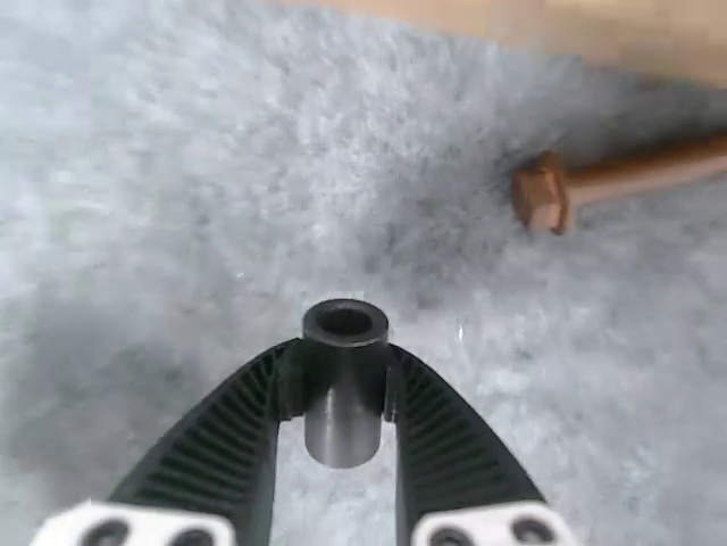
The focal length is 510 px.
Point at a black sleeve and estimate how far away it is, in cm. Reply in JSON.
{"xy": [343, 430], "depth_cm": 11.4}
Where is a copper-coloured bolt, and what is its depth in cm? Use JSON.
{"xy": [613, 181], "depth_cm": 11.8}
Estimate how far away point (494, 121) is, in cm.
12.5
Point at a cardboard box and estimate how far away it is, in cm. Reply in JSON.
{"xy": [591, 27], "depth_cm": 11.5}
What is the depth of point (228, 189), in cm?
13.5
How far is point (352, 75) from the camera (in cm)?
12.2
